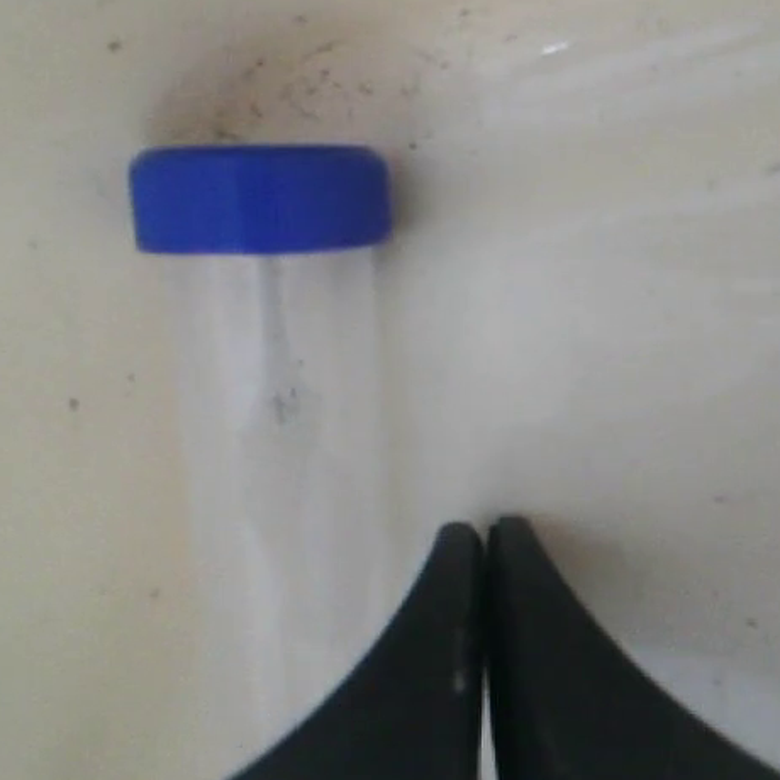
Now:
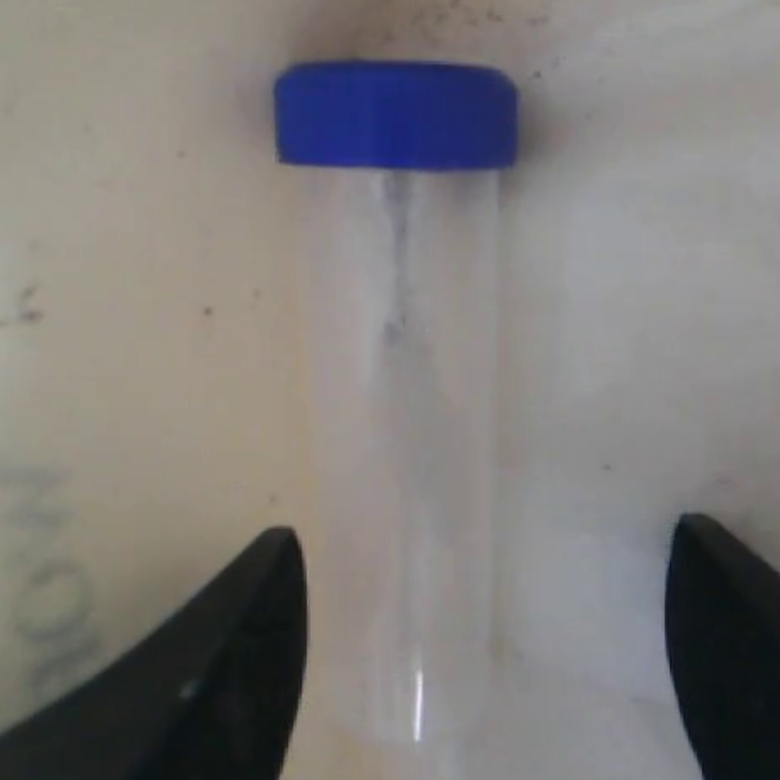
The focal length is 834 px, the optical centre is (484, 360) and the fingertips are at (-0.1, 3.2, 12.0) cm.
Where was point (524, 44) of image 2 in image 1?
[398, 116]
